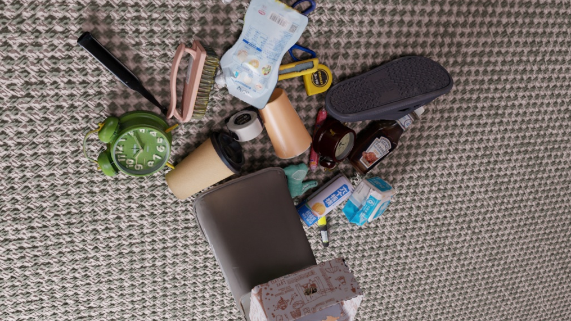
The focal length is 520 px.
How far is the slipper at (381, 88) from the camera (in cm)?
104.4
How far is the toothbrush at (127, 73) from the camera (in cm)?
88.4
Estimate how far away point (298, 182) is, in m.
1.085
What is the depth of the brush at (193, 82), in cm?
90.5
